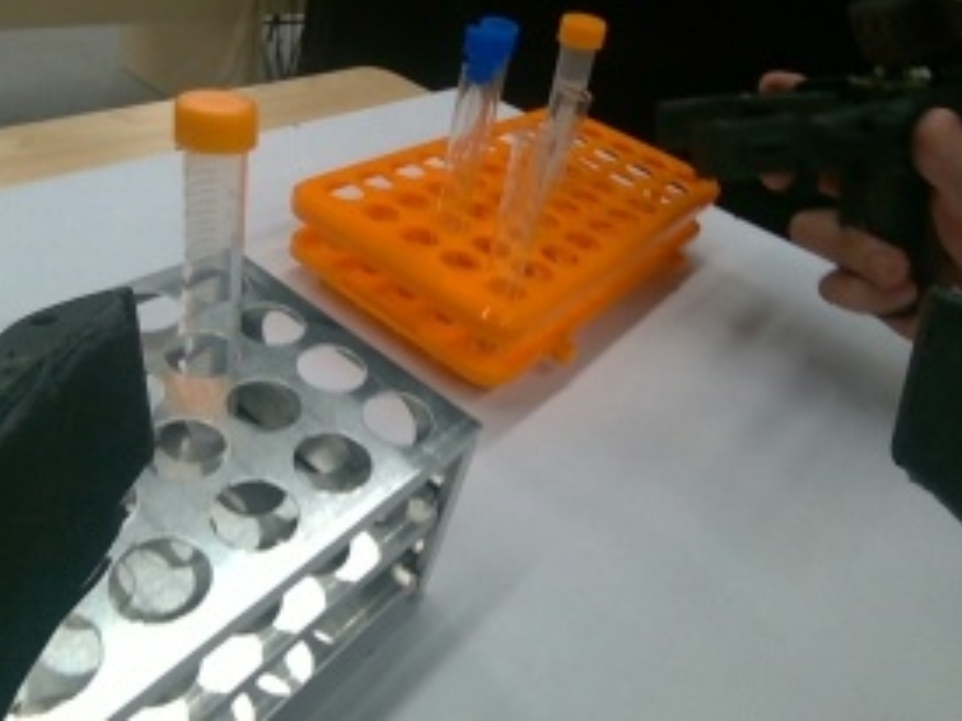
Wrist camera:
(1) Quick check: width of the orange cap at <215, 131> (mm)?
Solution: ~20 millimeters.
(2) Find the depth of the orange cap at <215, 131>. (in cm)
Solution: ~18.8 centimeters.
